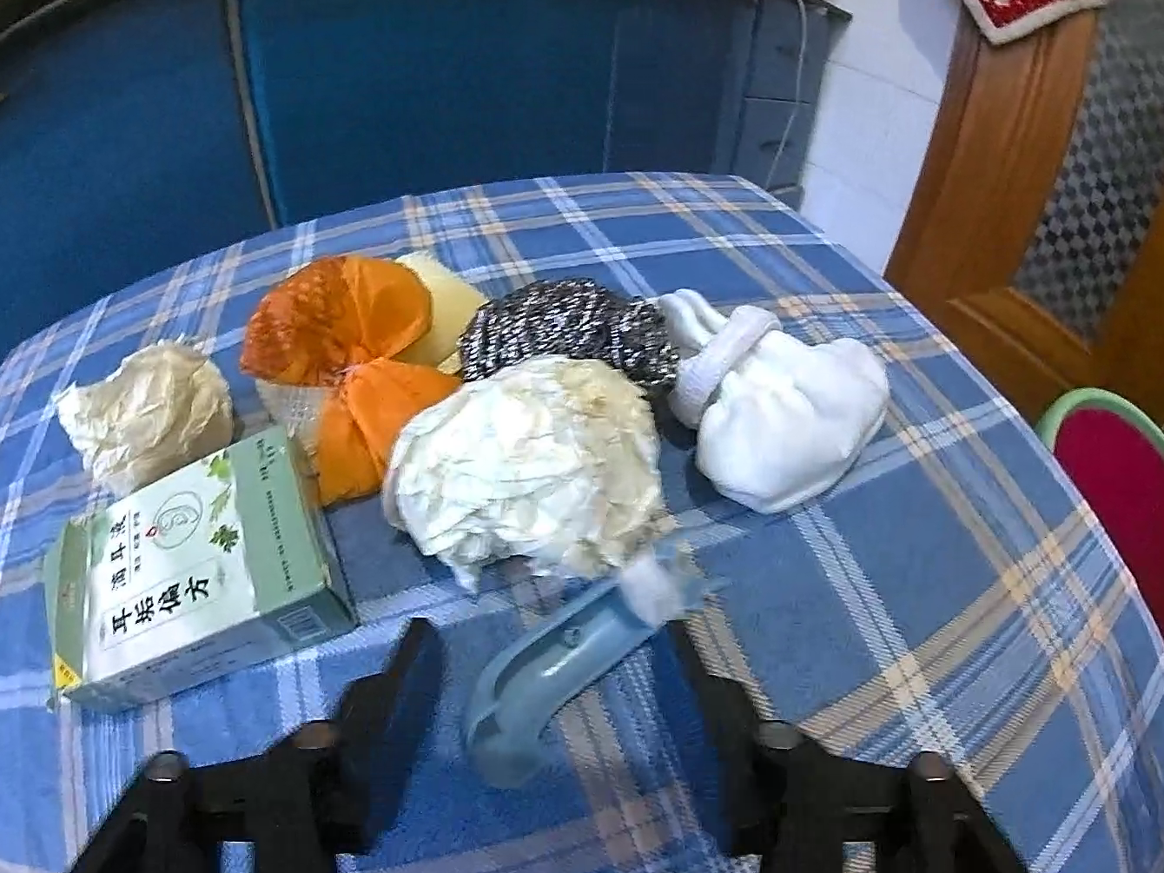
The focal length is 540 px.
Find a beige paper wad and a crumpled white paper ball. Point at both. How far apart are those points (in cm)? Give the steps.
Beige paper wad: at (148, 412), depth ≈ 11.6 cm
Crumpled white paper ball: at (530, 464), depth ≈ 10.6 cm
Difference across the image ≈ 10.8 cm
Depth difference = 11.6 − 10.6 = 1.0 cm
Straight-line distance = √(difference across the image² + depth difference²) = √(10.8² + 1.0²) = 10.8 cm
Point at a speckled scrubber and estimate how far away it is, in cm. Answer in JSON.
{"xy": [565, 325], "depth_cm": 14.2}
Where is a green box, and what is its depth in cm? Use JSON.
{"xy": [191, 577], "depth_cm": 10.7}
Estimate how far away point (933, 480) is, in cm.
16.0
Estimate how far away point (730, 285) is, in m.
0.23
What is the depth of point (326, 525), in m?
0.14
